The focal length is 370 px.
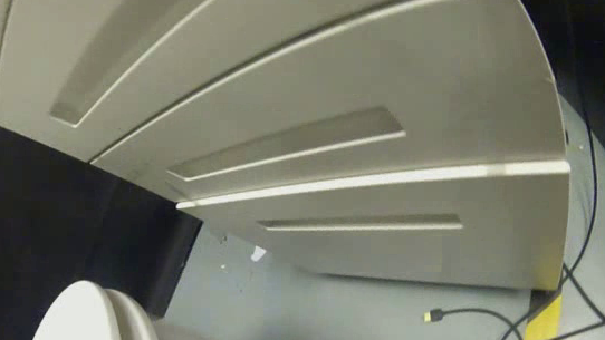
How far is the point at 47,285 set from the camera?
0.794 metres

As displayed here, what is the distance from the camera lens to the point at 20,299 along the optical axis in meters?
0.726

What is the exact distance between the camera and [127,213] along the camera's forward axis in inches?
39.04

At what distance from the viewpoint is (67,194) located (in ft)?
2.780

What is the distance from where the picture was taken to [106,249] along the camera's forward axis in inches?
37.00

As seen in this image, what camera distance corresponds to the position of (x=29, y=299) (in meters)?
0.747

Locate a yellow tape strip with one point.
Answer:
(544, 321)

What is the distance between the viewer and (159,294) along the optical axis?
1056 mm
